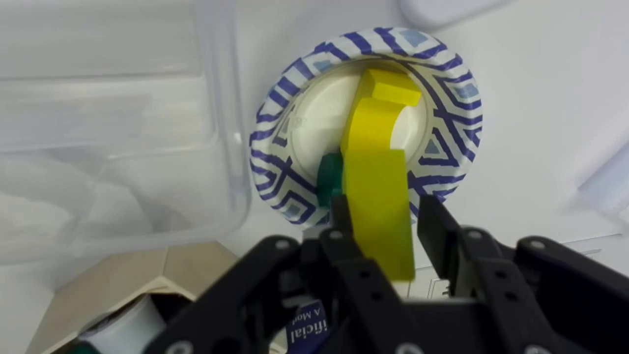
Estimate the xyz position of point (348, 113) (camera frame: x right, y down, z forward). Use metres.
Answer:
(0.020, -0.042, 0.233)

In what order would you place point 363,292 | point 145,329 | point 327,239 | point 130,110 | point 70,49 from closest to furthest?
1. point 363,292
2. point 327,239
3. point 70,49
4. point 130,110
5. point 145,329

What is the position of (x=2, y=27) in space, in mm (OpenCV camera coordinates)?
(-155, -75, 178)

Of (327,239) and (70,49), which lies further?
(70,49)

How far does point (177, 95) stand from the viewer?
0.215 meters

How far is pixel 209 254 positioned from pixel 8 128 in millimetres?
143

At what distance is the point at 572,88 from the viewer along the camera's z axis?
0.274 meters

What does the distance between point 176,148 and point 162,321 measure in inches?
4.76

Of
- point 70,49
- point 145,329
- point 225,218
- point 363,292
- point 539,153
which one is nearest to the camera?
point 363,292

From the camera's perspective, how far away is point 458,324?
0.288 feet

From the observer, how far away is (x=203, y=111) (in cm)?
22.4

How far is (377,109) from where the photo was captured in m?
0.216

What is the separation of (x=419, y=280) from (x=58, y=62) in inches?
13.61

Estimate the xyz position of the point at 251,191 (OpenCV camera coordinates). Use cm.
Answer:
(-4.8, 0.9, 26.5)

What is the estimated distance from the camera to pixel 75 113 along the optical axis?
0.209m

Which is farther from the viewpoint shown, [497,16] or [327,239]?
[497,16]

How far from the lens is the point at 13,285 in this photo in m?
0.273

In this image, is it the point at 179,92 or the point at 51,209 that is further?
the point at 51,209

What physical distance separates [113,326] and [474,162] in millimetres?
288

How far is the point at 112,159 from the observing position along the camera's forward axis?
23.0 cm

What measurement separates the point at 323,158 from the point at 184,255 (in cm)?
11.5

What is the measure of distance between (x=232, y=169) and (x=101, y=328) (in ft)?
0.419

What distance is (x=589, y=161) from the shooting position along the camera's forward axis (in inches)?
12.71
